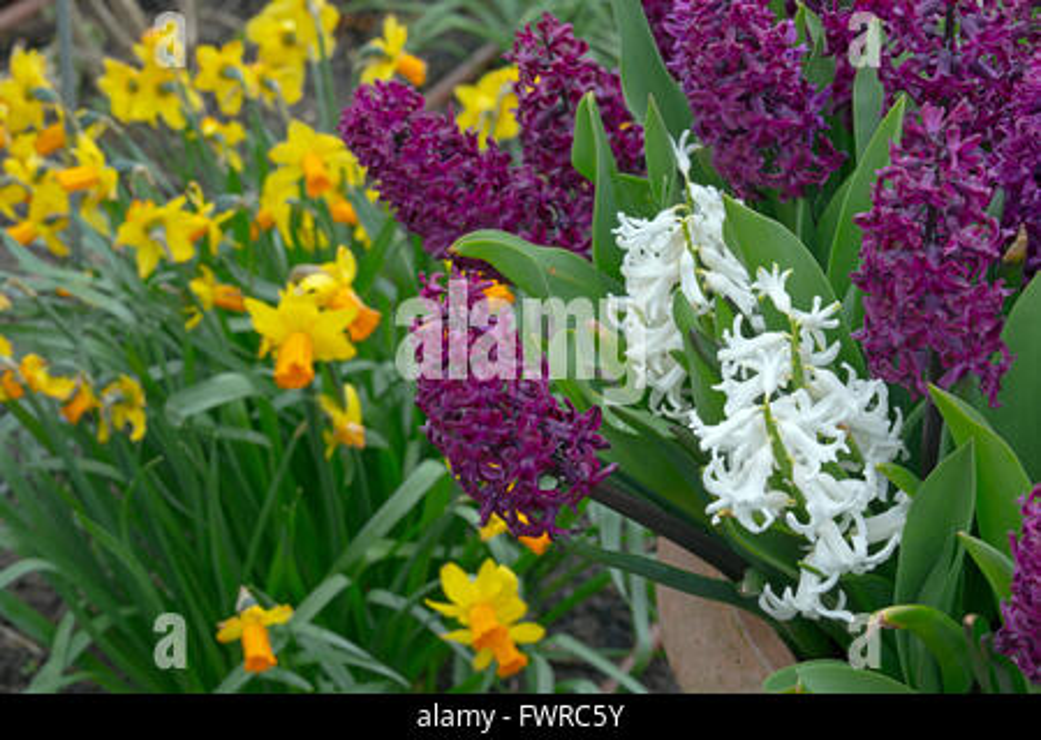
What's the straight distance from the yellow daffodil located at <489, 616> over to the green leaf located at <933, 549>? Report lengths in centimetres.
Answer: 45.4 cm
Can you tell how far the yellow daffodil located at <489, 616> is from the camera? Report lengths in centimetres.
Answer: 121.3 cm
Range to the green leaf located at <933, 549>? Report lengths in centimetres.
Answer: 80.3 cm
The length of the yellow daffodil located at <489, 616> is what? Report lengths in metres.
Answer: 0.075 m
